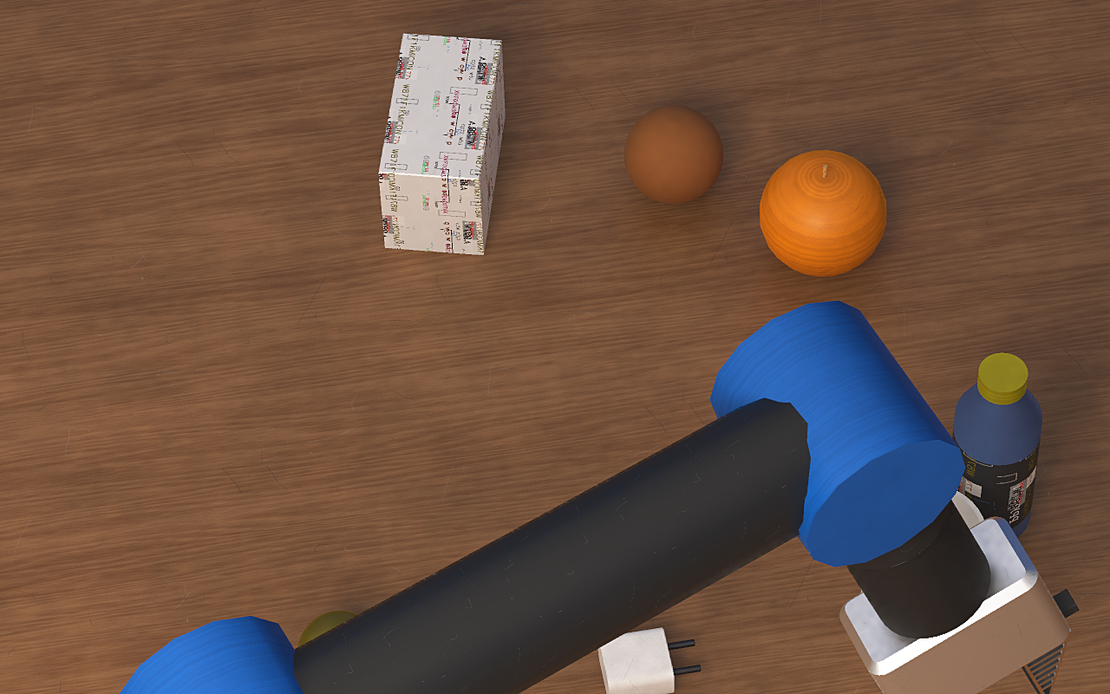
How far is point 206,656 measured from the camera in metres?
1.863

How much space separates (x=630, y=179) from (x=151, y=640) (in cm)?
46.3

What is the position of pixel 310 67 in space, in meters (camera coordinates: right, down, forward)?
(-0.169, -0.194, 2.896)

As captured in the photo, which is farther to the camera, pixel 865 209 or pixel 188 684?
pixel 865 209

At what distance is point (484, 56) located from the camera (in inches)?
109.90

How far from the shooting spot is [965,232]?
2795 millimetres

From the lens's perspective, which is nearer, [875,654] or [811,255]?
[875,654]

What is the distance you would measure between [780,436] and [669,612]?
2.112ft

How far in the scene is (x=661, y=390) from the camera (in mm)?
2721

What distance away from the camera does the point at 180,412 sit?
271.9 centimetres

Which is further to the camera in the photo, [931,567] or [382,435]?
[382,435]

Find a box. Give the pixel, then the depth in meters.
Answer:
(442, 144), 2.746 meters

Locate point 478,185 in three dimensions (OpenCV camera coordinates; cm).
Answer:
(-5.0, -10.6, 273.2)

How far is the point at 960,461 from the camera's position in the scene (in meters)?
2.013

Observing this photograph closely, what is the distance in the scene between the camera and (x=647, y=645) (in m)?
2.574

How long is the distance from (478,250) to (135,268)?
23.0cm

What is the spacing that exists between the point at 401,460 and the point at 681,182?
0.270m

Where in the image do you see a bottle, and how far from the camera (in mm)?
(1000, 441), 2557 mm

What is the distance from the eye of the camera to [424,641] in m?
1.891
